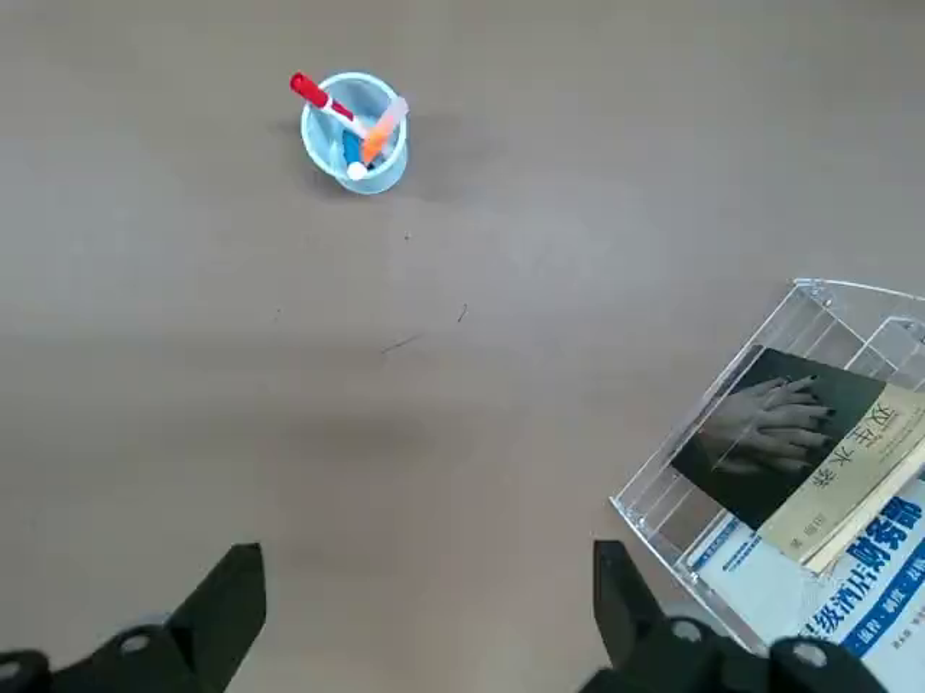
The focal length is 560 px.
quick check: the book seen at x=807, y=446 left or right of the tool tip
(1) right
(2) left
(1)
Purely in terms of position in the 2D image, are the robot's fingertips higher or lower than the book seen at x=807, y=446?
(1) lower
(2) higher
(1)
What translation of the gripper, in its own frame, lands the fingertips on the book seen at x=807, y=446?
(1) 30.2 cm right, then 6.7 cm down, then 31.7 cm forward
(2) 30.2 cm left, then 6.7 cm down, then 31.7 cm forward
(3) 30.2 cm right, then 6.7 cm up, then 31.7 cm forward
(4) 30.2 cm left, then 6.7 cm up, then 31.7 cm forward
(1)
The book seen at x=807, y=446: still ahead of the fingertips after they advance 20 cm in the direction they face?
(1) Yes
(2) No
(1)
